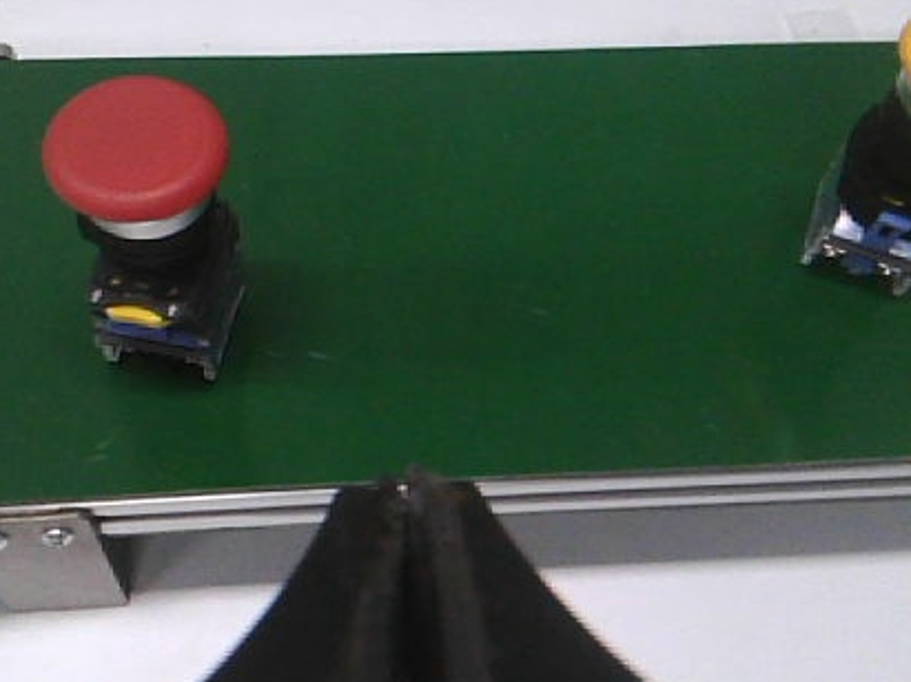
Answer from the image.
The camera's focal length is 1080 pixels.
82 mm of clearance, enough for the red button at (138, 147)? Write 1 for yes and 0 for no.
1
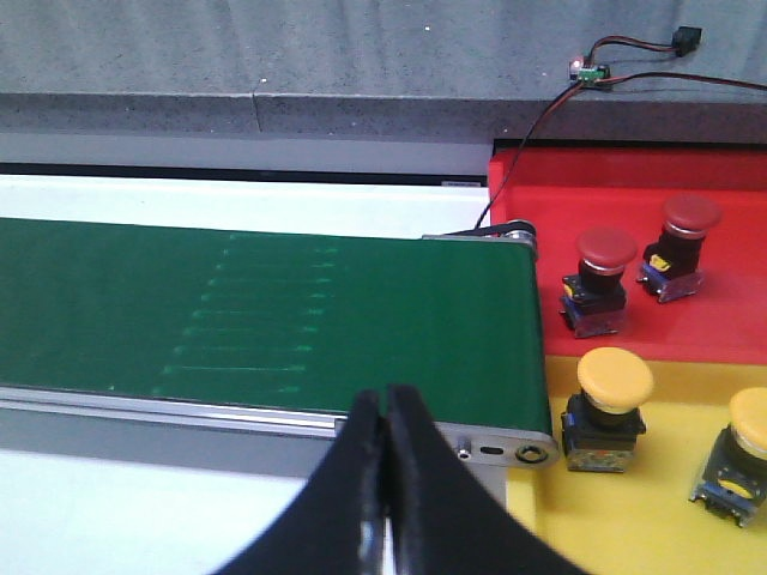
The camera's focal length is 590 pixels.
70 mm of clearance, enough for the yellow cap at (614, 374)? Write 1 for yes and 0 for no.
1
